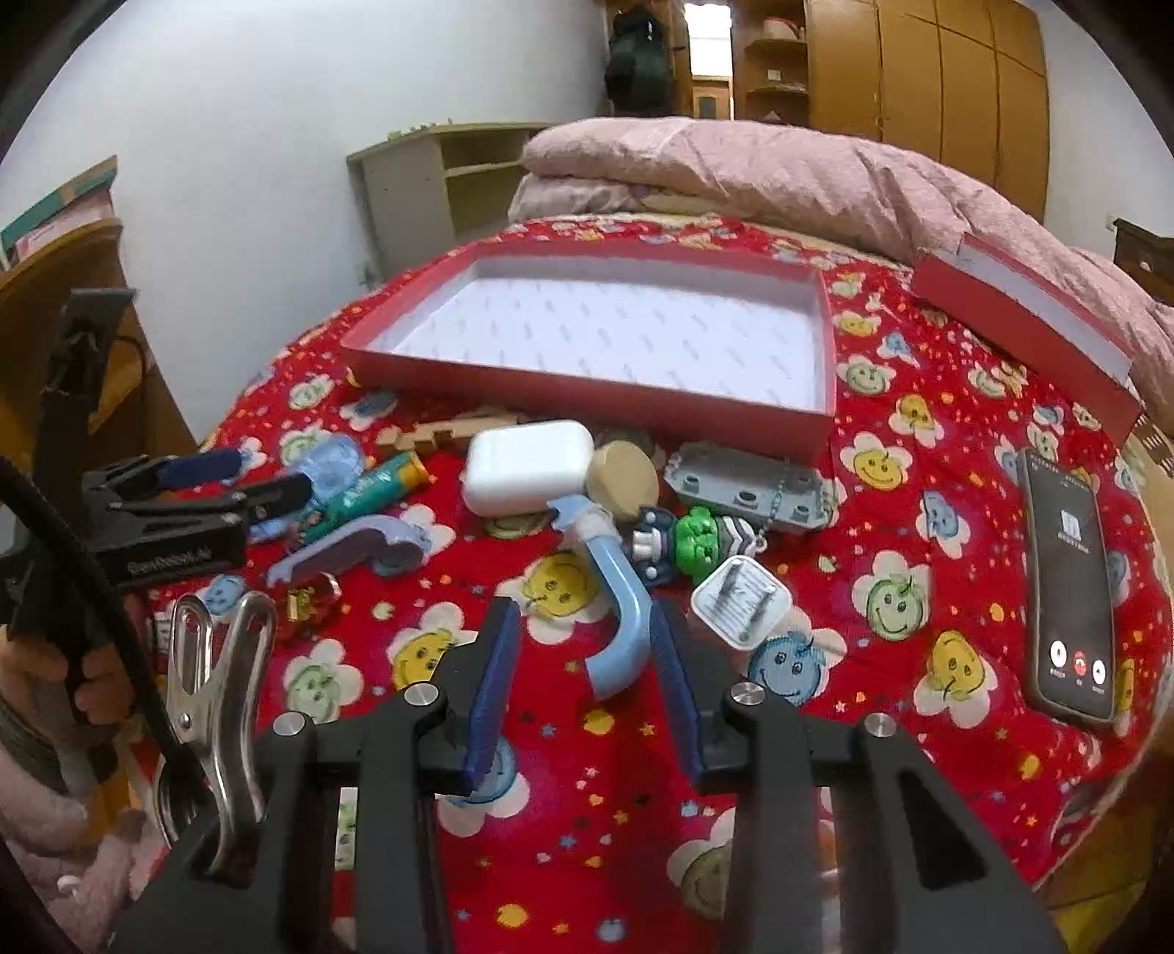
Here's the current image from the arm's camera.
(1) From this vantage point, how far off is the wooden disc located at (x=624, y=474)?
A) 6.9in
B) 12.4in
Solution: A
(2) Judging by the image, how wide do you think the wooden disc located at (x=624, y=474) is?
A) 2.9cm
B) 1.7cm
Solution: A
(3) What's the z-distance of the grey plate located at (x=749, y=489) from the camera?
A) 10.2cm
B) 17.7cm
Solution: B
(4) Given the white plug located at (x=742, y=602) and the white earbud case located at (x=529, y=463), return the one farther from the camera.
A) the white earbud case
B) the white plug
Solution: A
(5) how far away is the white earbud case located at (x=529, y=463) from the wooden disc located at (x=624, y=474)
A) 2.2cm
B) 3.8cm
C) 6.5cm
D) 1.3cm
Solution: B
